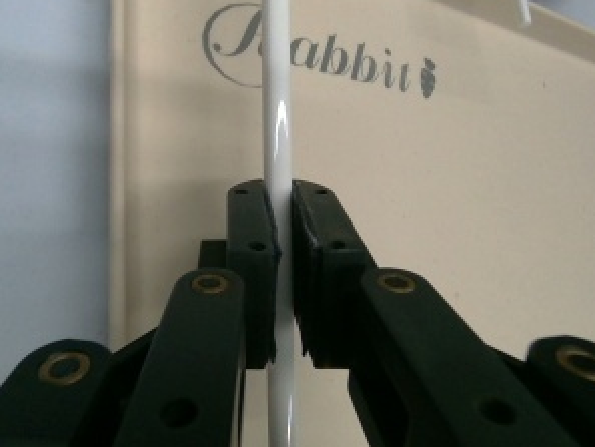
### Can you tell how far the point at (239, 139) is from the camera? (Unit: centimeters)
12.4 cm

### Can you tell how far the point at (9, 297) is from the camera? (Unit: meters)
0.088 m

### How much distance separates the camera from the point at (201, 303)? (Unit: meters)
0.066 m

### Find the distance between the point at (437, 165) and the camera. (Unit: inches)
6.8 in

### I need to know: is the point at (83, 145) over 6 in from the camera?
no

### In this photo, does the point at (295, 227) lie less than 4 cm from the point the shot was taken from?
no

